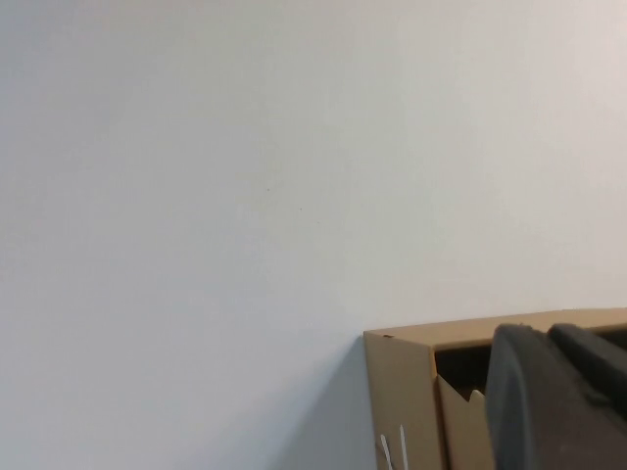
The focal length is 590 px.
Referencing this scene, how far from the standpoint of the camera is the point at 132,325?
42.6cm

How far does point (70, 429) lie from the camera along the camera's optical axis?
411mm

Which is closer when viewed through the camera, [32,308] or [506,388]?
[506,388]

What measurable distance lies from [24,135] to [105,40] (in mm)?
94

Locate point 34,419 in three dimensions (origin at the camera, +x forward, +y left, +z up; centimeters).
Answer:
(41.0, 19.1, -12.2)

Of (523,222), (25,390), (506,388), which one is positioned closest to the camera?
(506,388)

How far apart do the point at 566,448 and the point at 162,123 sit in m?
0.422

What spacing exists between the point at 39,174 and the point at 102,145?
0.161 feet

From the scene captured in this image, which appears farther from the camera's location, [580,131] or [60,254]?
[580,131]

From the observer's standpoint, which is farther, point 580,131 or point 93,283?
point 580,131

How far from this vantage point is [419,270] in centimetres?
45.4

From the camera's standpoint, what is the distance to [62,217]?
0.435 metres

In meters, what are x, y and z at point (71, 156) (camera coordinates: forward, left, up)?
(0.442, 0.180, 0.062)

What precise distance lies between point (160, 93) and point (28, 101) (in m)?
0.095

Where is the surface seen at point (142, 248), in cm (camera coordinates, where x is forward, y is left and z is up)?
(43.6, 12.6, -0.5)

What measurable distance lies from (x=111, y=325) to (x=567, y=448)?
0.394 metres

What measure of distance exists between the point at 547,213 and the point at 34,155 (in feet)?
1.288

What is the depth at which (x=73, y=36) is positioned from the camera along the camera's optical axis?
0.456 m

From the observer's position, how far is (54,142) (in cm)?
44.3

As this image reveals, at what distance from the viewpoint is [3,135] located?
44.0 centimetres

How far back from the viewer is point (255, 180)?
45.2 centimetres

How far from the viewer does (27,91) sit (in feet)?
1.465

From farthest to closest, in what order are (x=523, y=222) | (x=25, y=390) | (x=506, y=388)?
1. (x=523, y=222)
2. (x=25, y=390)
3. (x=506, y=388)
